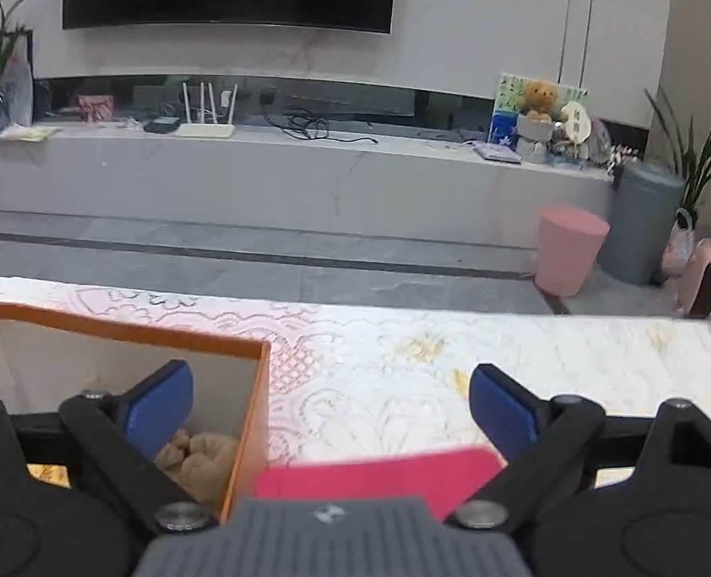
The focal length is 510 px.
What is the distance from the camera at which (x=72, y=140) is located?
4.950 feet

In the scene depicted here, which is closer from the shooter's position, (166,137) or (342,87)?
(166,137)

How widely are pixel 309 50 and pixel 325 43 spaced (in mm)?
63

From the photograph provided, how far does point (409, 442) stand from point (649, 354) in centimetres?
32.6

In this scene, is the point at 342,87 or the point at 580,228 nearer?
the point at 580,228

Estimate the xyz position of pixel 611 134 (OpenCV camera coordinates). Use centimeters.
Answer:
(106.1, -61.1, 182.9)

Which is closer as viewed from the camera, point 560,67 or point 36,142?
point 36,142

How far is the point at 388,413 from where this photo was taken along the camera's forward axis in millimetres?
416

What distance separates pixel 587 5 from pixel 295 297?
153.3cm

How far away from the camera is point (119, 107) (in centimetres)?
172.0

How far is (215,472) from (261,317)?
0.275m

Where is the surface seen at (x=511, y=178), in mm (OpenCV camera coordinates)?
(533, -367, 1644)

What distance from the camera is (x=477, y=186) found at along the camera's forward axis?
5.427 ft

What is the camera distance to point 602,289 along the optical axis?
154.8 cm

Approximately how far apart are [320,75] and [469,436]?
158.1 centimetres

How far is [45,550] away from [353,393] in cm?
39.3

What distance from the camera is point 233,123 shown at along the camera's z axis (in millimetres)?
1694

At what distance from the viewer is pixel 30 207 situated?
162.1cm

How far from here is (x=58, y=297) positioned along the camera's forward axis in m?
0.499

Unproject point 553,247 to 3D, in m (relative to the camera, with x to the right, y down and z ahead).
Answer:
(0.588, -0.115, 1.419)

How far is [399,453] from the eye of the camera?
0.376m
